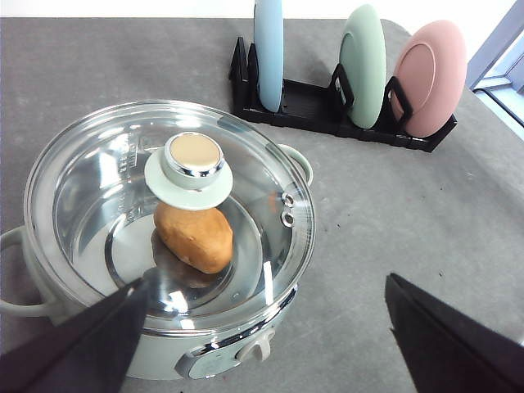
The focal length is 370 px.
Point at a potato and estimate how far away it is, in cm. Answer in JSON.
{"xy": [199, 237], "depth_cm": 35.4}
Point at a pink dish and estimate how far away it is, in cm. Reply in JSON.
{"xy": [431, 65], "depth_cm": 61.0}
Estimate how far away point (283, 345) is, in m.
0.420
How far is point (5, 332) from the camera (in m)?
0.346
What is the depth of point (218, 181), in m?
0.302
